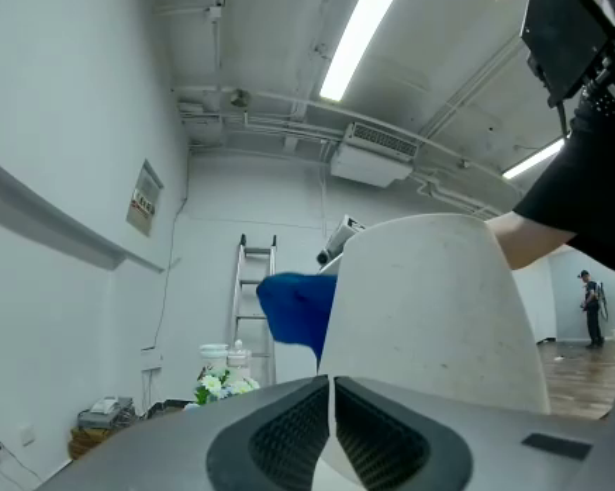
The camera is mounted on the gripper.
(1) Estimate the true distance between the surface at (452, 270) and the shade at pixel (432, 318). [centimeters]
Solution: 3.3
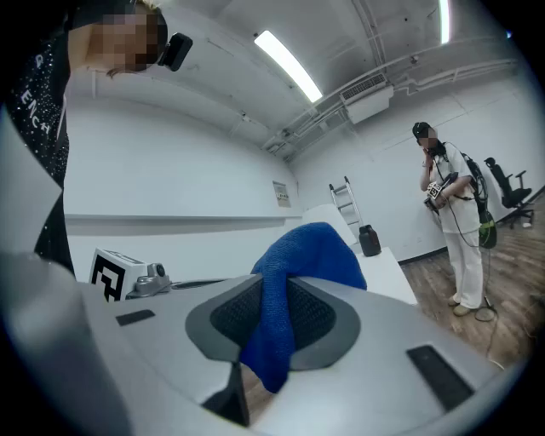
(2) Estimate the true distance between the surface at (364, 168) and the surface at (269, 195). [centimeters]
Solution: 195.9
